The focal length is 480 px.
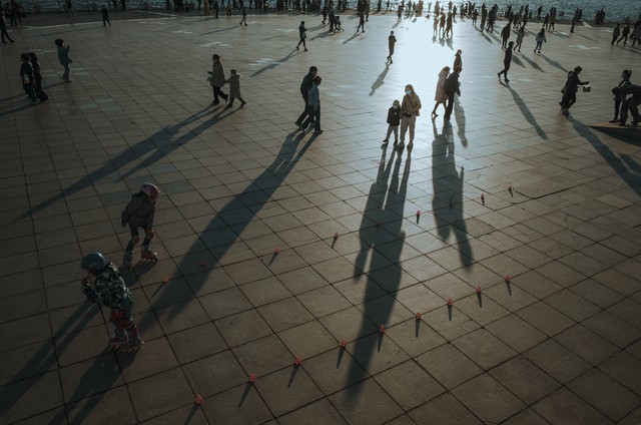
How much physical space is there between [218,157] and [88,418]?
8092mm

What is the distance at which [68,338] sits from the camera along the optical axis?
624cm

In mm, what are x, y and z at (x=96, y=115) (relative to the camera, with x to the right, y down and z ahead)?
(-7248, -3130, 15414)

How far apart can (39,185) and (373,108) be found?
10.8 m

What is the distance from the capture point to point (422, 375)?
19.2ft

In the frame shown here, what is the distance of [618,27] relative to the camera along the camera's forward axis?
3644 centimetres

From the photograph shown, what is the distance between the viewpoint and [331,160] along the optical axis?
487 inches

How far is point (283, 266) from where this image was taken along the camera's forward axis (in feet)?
26.0

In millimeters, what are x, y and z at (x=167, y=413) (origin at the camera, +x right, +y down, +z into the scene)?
(-1679, 2208, 5234)

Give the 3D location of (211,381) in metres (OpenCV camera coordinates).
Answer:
(-1.30, 2.01, 5.68)

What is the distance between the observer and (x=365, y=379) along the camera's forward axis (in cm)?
576

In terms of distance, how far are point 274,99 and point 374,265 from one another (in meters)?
11.4

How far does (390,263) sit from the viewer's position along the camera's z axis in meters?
8.09

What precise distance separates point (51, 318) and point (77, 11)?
4695 cm

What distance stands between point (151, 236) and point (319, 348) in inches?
131

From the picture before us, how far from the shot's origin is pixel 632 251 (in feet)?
28.3

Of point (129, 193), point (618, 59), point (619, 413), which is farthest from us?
point (618, 59)

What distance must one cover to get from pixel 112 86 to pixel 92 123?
5.20 metres

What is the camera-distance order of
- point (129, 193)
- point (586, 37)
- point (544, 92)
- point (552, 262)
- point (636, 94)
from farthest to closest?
point (586, 37) → point (544, 92) → point (636, 94) → point (129, 193) → point (552, 262)

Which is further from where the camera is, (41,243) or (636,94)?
(636,94)

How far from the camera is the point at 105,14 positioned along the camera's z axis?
35.0 meters

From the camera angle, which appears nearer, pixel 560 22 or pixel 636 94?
pixel 636 94

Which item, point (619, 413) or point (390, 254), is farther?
point (390, 254)
